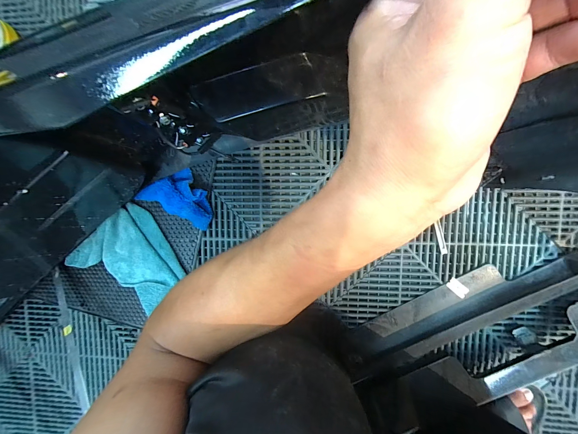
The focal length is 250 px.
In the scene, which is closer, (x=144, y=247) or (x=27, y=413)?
(x=144, y=247)

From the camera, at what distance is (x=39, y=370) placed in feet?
2.07

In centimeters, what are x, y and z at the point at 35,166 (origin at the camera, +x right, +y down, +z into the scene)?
(-39.5, -8.0, 39.4)

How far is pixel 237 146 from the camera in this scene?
0.51 metres

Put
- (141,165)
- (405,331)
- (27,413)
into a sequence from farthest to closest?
(27,413), (405,331), (141,165)

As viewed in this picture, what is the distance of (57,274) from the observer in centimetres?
55.5

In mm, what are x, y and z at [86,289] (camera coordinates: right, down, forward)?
(-464, 166, 578)

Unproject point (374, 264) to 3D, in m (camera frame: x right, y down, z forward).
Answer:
(0.171, 0.096, 0.506)

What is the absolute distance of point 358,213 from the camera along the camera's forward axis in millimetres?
109

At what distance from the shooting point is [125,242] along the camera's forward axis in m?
0.51

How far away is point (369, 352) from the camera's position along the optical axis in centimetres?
50.8

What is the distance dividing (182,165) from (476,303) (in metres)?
0.64

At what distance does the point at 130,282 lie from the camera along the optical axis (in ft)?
1.77

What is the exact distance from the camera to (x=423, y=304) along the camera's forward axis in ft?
1.64

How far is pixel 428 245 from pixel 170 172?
0.54 meters

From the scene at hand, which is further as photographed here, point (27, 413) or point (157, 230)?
point (27, 413)

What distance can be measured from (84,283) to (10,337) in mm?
248

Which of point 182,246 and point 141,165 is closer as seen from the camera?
point 141,165

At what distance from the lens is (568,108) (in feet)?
1.03

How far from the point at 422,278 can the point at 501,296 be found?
14.2 cm

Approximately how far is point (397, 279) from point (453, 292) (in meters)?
0.10

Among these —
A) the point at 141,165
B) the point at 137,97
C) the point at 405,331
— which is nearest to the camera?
the point at 137,97

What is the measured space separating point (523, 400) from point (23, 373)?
1099 mm
